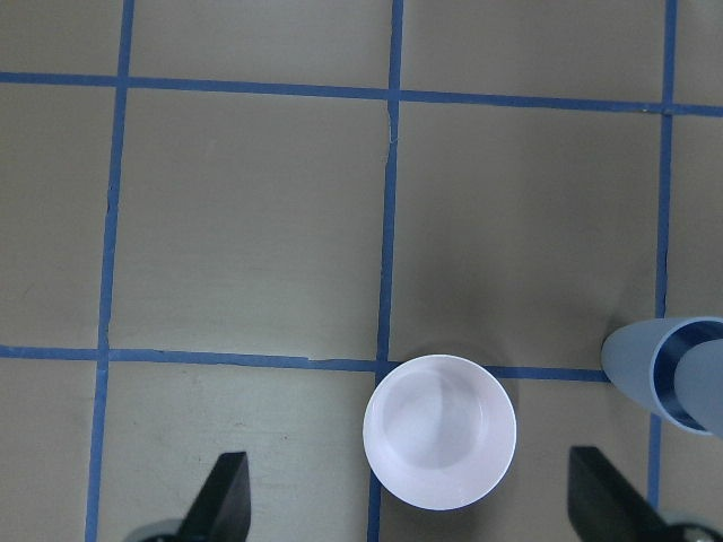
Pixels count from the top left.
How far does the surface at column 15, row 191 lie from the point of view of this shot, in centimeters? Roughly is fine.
Approximately 45 cm.
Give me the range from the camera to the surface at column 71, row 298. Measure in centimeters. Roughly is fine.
Approximately 45 cm.
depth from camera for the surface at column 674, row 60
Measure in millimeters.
Approximately 463 mm.
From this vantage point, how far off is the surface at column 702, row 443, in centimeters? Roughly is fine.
Approximately 45 cm.
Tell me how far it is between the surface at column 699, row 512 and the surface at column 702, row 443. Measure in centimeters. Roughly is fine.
Approximately 6 cm.
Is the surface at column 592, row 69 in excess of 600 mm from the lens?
No.
